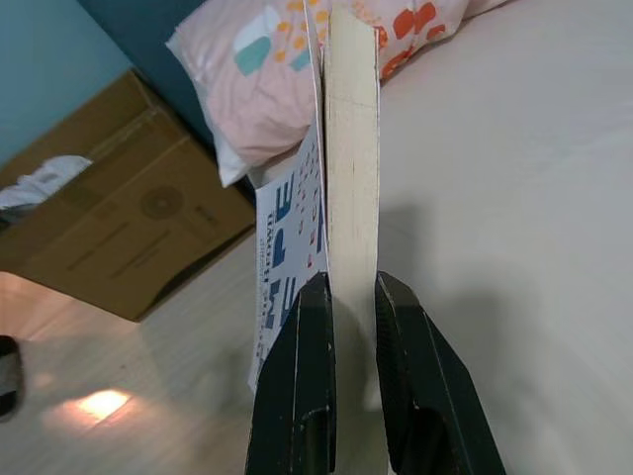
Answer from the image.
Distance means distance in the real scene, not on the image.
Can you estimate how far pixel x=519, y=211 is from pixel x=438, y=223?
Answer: 70 millimeters.
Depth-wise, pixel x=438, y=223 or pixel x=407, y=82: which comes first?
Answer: Pixel x=438, y=223.
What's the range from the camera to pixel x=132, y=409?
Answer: 965 millimeters.
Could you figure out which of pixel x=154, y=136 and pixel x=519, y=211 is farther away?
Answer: Pixel x=154, y=136.
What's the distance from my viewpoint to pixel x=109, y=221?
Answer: 859 millimeters.
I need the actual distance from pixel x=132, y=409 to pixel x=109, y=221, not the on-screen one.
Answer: 462 millimeters.
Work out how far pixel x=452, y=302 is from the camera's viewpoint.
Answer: 329 millimeters.
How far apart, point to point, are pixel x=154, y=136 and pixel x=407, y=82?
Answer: 523 millimeters.
